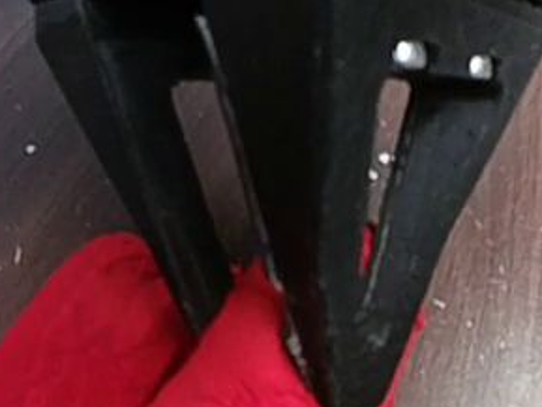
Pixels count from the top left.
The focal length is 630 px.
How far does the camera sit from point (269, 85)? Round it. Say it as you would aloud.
seven centimetres
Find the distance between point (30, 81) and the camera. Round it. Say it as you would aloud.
twenty centimetres
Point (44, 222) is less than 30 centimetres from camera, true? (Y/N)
Y
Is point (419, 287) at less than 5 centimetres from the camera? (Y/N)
N
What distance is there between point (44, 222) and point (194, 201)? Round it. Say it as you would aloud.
seven centimetres
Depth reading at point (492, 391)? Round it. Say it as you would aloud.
fourteen centimetres
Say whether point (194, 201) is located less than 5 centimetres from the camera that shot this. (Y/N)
N
